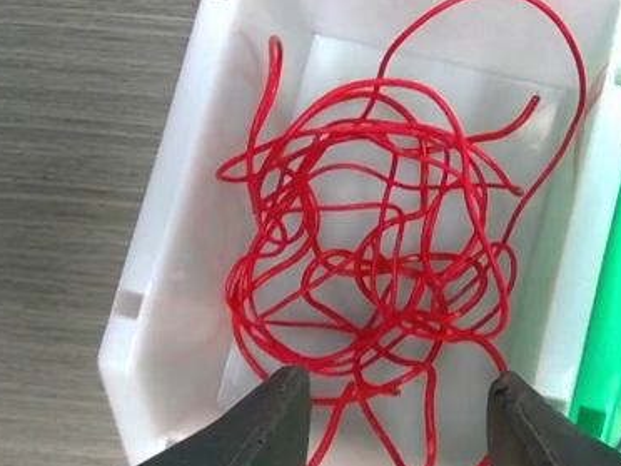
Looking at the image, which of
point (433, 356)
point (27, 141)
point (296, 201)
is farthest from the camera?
point (27, 141)

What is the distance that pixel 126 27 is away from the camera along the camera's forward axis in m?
0.30

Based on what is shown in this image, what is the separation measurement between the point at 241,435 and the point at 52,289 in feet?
0.65

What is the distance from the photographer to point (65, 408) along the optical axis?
274 mm

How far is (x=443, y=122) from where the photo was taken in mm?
263

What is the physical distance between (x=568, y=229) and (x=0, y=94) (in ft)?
0.74

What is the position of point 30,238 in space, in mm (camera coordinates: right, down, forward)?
(-103, 3, 288)

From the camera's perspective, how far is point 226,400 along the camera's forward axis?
257mm

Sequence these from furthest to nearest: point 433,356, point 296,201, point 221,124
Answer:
point 296,201 > point 433,356 > point 221,124

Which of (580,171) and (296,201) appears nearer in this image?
(580,171)

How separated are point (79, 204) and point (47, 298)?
0.04 meters

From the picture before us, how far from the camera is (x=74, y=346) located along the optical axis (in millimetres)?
278

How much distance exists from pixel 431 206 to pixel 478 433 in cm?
7.9

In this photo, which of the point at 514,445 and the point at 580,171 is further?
the point at 580,171

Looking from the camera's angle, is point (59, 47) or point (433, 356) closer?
point (433, 356)

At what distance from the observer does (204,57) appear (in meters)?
0.20

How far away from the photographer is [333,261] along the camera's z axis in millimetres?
258

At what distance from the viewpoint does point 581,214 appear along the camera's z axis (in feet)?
0.58

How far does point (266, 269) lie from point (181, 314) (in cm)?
5.4

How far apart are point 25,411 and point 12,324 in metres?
0.03

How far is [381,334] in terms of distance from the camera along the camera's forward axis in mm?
244

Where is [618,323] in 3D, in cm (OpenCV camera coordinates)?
(7.6, 2.2, 17.0)

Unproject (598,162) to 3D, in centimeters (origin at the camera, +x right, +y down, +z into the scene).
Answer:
(7.4, -1.8, 17.9)
